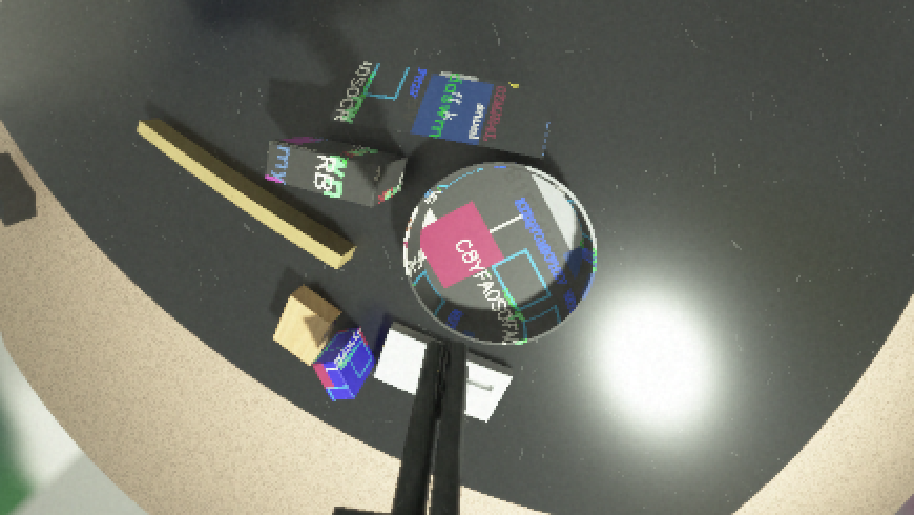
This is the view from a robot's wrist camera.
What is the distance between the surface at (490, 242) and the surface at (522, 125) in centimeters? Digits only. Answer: 7.9
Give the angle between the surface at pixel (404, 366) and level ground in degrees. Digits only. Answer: 0
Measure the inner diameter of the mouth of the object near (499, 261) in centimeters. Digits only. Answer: 11.6
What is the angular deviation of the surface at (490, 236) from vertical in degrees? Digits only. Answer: 90
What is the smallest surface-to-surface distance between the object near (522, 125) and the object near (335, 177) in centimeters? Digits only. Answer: 1.6
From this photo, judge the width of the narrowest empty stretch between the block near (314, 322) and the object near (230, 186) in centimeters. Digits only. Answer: 4.4
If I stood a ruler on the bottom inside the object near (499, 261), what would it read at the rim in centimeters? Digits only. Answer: 2.1
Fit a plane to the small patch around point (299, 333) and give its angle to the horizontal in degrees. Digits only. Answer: 0
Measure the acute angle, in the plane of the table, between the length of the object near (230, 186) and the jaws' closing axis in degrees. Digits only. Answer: 29
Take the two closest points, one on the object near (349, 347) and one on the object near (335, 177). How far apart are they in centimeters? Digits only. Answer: 11.4
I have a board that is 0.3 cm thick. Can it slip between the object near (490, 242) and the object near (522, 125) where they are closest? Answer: yes
